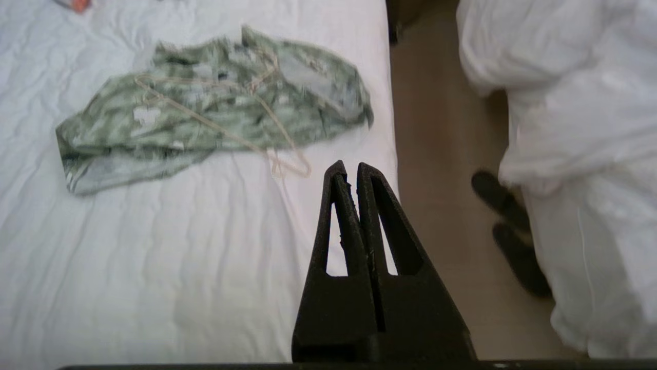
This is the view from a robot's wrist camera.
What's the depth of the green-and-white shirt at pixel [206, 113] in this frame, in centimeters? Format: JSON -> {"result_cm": 64}
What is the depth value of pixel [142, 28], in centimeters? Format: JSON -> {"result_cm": 80}
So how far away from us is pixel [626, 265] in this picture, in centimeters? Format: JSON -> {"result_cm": 62}
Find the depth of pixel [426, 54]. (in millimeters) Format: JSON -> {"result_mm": 1533}
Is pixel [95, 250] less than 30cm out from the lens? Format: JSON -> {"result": false}
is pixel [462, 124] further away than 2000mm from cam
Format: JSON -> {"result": false}
